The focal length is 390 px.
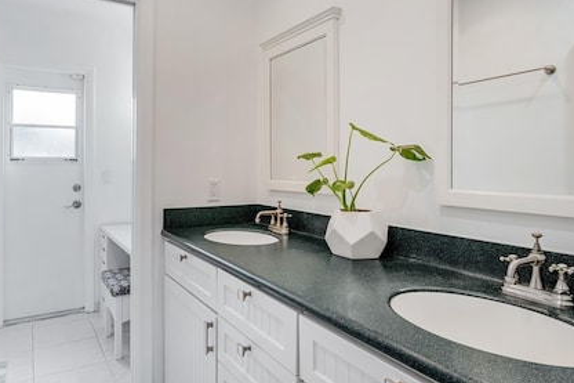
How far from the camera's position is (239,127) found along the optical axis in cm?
213

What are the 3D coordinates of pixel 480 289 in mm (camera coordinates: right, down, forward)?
(508, 257, 1110)

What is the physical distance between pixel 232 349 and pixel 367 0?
1391 mm

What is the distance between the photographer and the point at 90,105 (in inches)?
117

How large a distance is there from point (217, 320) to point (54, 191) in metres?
2.27

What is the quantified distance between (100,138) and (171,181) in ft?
4.90

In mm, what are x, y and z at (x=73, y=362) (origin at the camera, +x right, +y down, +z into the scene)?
(-1303, 1039, 2306)

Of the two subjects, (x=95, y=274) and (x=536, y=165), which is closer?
(x=536, y=165)

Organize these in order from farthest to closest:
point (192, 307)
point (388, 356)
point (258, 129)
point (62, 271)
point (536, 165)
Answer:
point (62, 271) > point (258, 129) > point (192, 307) > point (536, 165) > point (388, 356)

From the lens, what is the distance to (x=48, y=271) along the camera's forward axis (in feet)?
9.60

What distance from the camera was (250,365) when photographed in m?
1.23

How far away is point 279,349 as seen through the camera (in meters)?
1.08

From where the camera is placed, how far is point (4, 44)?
101 inches

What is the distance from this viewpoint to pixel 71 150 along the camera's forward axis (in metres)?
3.03

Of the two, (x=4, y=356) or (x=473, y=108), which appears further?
(x=4, y=356)

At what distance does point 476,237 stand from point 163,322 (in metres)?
1.45

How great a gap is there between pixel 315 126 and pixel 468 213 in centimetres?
80

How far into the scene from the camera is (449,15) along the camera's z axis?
4.19ft

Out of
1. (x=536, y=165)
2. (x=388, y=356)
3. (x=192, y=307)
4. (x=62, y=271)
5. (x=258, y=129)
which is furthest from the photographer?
(x=62, y=271)

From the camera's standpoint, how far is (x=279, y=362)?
108cm

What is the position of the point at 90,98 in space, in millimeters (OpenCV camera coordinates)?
(-1599, -750, 2970)

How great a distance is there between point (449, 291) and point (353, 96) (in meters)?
0.86

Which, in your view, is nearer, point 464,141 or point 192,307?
point 464,141
